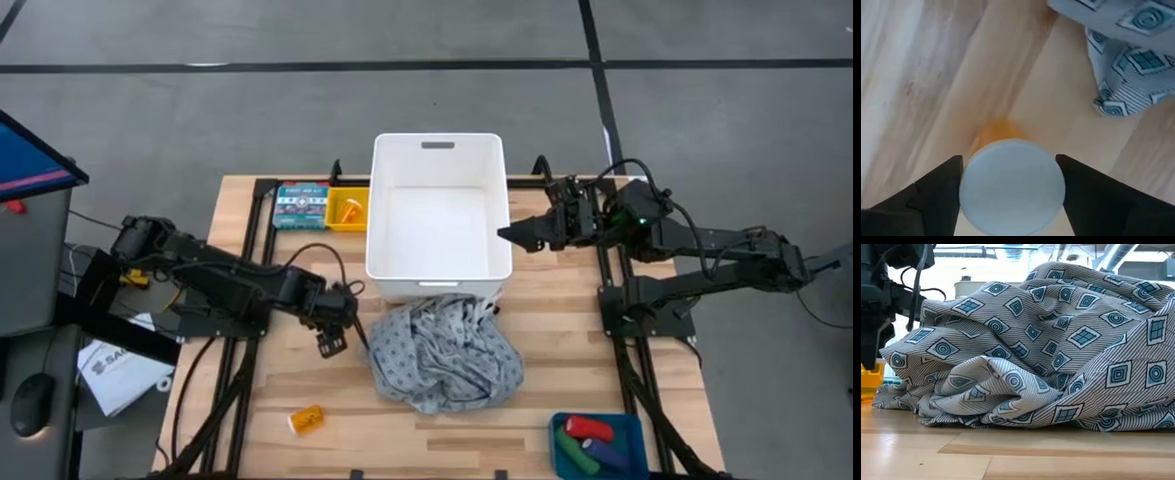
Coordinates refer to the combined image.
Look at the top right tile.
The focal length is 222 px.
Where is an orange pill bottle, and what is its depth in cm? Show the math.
Pixel: (1010, 186)
Opposite edges: (972, 225), (1039, 148)
Size in pixels = sqrt((1039 - 972)^2 + (225 - 148)^2) = 102 px
Actual size ≈ 4.0 cm
Distance = focal length * actual size / size in pixels = 222 * 4.0 / 102 = 8.7 cm
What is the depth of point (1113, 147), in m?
0.169
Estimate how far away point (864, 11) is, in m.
0.140
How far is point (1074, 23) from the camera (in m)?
0.148
